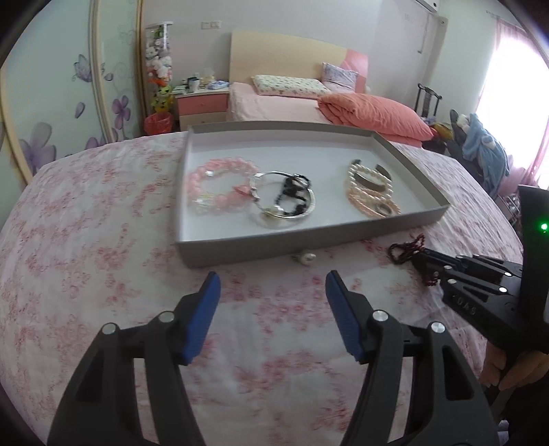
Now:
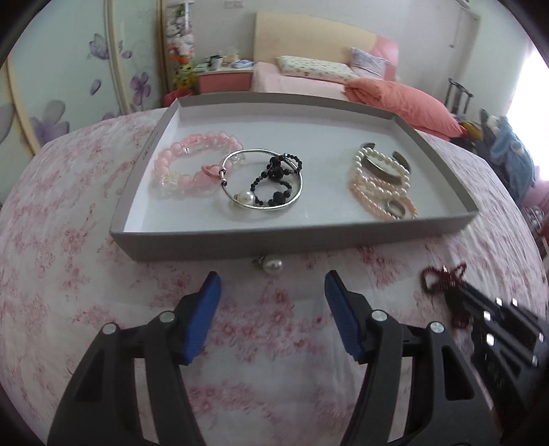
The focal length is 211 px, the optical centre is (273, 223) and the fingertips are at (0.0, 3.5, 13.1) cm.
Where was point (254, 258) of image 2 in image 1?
[291, 255]
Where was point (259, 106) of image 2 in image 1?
[260, 132]
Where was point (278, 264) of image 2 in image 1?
[312, 256]
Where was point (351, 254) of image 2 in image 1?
[358, 245]
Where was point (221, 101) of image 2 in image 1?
[227, 128]
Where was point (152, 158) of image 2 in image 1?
[184, 180]
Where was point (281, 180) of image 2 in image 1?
[297, 195]
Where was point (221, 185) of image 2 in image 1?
[253, 201]
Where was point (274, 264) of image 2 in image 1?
[309, 256]
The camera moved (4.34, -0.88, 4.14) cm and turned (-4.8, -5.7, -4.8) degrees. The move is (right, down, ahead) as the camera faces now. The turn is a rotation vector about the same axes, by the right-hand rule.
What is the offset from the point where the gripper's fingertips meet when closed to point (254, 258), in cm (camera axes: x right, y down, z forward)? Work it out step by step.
Same point in image 1: (291, 255)
Lens distortion: small
Without the rotation = (291, 255) rotated by (4.8, 5.7, 4.8) degrees = (310, 240)
Disparity in x = 310 − 254 = 56 px
Pixels from centre = 310 − 273 = 37 px
Depth = (focal length × move right − pixels from centre × move ahead) / disparity = (211 × 4.34 − 37 × 4.14) / 56 = (915.74 − 153.18) / 56 = 762.56 / 56 = 13.6 cm
Right of the camera = (x − centre x) × depth / focal length = (254 − 273) × 13.6 / 211 = -1.2 cm
Down from the camera = (y − centre y) × depth / focal length = (258 − 223) × 13.6 / 211 = 2.3 cm
From the fingertips = (right, down, depth) − fingertips = (-1.2, 2.3, 13.6) − (0.0, 3.5, 13.1) = (-1.2, -1.2, 0.5) cm
Between the fingers? maybe
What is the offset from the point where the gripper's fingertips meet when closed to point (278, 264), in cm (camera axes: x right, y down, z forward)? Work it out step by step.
Same point in image 1: (312, 256)
Lens distortion: small
Without the rotation = (312, 256) rotated by (4.8, 5.7, 4.8) degrees = (331, 243)
Disparity in x = 331 − 278 = 53 px
Pixels from centre = 331 − 273 = 58 px
Depth = (focal length × move right − pixels from centre × move ahead) / disparity = (211 × 4.34 − 58 × 4.14) / 53 = (915.74 − 240.12) / 53 = 675.62 / 53 = 12.7 cm
Right of the camera = (x − centre x) × depth / focal length = (278 − 273) × 12.7 / 211 = 0.3 cm
Down from the camera = (y − centre y) × depth / focal length = (264 − 223) × 12.7 / 211 = 2.5 cm
From the fingertips = (right, down, depth) − fingertips = (0.3, 2.5, 12.7) − (0.0, 3.5, 13.1) = (0.3, -1.0, -0.4) cm
Between the fingers? maybe
